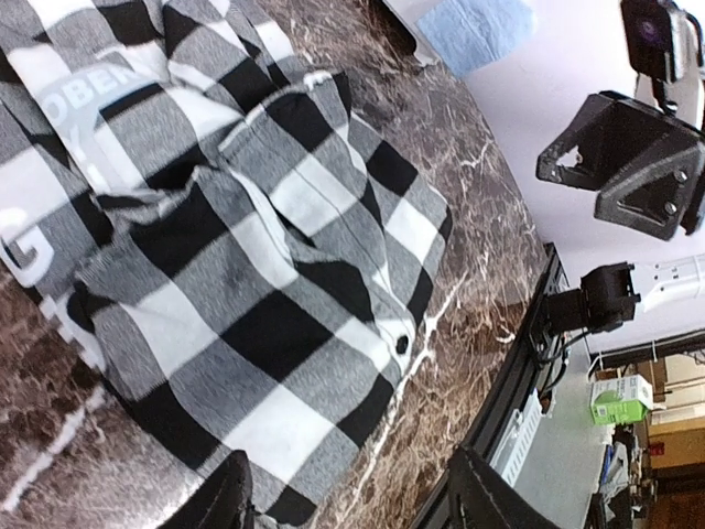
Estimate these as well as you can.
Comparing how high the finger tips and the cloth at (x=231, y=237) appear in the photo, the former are lower.
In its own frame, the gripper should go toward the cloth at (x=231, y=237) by 5.7 cm left and 2.8 cm up.
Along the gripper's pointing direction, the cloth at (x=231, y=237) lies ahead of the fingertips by 10.4 cm.
